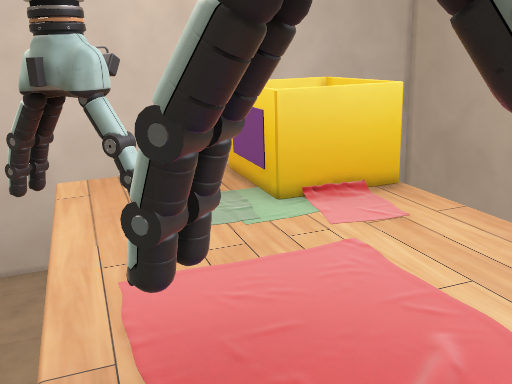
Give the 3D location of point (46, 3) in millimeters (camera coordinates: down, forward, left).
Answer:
(-202, 524, 224)

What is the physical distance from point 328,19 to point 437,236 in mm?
2296

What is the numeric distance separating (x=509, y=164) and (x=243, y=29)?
9.302 ft

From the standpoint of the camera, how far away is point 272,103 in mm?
1290

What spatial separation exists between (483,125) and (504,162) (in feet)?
0.818

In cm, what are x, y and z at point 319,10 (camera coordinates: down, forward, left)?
(-111.0, 299.7, -38.8)

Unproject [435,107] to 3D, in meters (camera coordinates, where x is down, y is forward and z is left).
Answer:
(-0.540, 3.131, -1.147)

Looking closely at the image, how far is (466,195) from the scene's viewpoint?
9.755 feet

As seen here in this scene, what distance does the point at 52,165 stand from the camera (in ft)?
8.803

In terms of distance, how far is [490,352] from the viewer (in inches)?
25.53

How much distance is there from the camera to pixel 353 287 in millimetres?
839

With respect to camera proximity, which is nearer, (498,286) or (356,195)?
(498,286)

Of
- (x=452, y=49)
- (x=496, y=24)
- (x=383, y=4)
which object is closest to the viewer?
(x=496, y=24)

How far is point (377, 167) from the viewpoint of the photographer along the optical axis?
4.695 ft

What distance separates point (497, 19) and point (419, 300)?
711mm

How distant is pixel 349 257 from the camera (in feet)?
3.149

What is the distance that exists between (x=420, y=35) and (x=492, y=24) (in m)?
3.337

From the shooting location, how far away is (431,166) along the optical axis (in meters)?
3.239

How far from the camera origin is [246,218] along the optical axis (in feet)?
3.953

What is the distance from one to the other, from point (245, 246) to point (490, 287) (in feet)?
1.543

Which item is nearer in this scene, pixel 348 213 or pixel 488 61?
pixel 488 61

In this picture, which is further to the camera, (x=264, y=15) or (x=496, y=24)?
(x=264, y=15)

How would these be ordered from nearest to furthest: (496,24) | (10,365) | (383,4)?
(496,24) → (10,365) → (383,4)
